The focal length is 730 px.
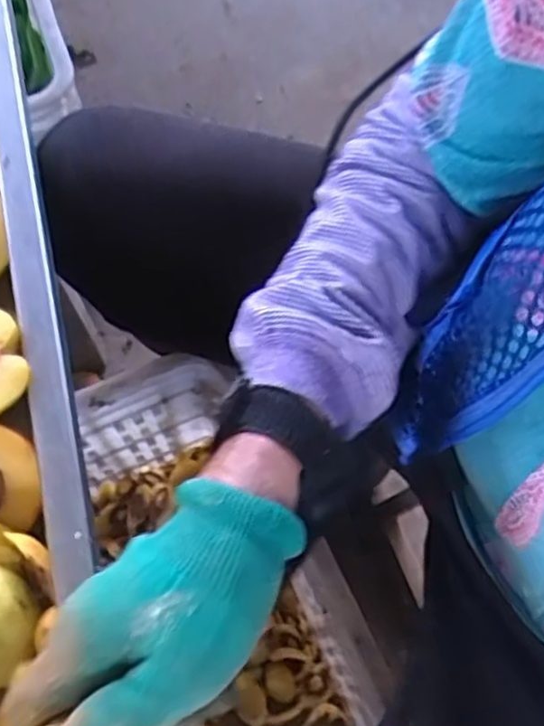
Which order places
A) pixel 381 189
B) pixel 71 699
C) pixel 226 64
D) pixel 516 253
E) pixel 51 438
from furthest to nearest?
pixel 226 64 → pixel 51 438 → pixel 381 189 → pixel 516 253 → pixel 71 699

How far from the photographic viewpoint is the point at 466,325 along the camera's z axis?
11.67 inches

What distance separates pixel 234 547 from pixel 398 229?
0.158 metres

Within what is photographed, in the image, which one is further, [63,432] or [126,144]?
[126,144]

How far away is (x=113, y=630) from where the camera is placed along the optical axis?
0.810 ft

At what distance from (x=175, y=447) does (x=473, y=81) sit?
20.26 inches

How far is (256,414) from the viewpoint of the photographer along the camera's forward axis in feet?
0.930

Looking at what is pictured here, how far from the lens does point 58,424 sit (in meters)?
0.369

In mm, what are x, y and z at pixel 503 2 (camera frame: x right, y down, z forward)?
(86, -134, 283)

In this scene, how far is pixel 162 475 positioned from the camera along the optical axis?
2.454 feet

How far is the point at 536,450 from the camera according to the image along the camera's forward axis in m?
0.282

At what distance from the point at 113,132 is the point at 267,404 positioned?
0.877ft

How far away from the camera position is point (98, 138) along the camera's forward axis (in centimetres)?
46.8

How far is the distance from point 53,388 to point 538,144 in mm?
255

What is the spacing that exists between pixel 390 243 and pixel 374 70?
2.586 ft

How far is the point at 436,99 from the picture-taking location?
32.0 cm

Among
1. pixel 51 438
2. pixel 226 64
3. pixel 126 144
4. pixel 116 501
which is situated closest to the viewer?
pixel 51 438

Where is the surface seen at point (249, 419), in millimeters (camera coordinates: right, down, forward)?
(-9, 22, 283)

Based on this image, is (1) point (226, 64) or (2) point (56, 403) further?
(1) point (226, 64)

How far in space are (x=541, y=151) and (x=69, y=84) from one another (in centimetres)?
51.0

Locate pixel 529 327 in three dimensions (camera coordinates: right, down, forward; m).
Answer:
(0.091, -0.012, 0.265)

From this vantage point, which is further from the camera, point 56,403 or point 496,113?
point 56,403

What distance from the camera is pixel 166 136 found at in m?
0.480
